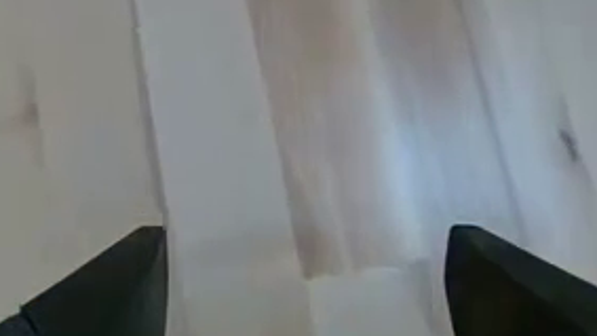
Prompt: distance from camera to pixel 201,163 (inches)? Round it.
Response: 10 in.

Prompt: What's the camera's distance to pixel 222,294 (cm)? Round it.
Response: 24 cm.

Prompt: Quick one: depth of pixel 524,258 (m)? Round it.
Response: 0.09 m.

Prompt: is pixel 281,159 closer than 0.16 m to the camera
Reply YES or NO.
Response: NO.

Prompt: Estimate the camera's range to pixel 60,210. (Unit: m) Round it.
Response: 0.25 m.

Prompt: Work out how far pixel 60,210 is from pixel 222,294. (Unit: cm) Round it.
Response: 7 cm.

